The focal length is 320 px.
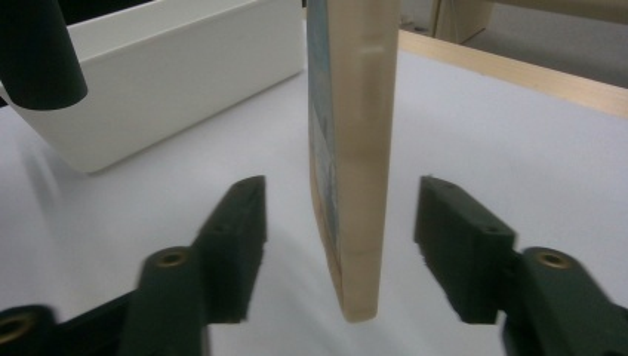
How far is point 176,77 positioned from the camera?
0.29m

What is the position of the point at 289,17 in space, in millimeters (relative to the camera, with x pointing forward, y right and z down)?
(329, -24, -165)

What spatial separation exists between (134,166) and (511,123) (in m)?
0.34

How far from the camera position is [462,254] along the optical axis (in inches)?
2.97

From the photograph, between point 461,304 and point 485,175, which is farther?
point 485,175

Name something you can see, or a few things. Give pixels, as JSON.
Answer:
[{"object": "case", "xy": [356, 149]}]

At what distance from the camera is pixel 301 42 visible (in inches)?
14.08

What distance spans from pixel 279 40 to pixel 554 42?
2.10 m

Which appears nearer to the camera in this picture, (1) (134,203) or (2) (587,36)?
(1) (134,203)

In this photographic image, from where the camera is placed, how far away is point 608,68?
1549 mm

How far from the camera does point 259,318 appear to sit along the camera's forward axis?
187 millimetres

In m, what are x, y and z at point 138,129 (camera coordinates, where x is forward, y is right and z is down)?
(0.292, -0.159, -0.044)

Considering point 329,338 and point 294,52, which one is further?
point 294,52

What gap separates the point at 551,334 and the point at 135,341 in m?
0.06

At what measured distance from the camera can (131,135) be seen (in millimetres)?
290

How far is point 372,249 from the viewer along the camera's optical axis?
0.09m

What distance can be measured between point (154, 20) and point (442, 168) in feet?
1.10

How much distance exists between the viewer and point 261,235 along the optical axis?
92 millimetres
